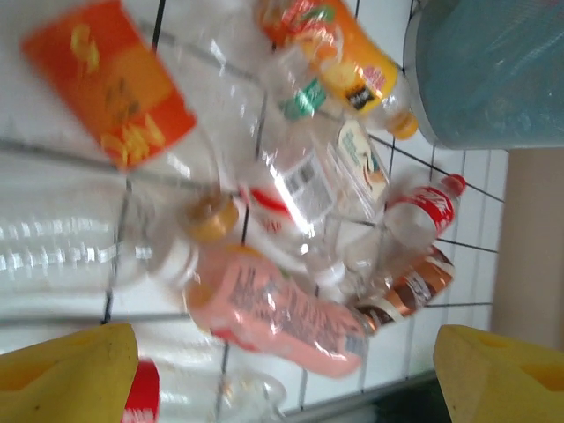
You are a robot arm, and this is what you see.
Report the point-to-point distance between the spot at (278,177) and the spot at (104,269). (in cm) -> 13 centimetres.
Where in the image can you see a pink-labelled bottle? -> (273,313)
I'd like the distance from the camera to the spot at (307,184). (in cm) -> 26 centimetres.
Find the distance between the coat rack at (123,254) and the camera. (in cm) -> No coat rack in this image.
Locate an orange-labelled bottle and estimate the distance from the camera (cm). -> (110,84), 18 centimetres
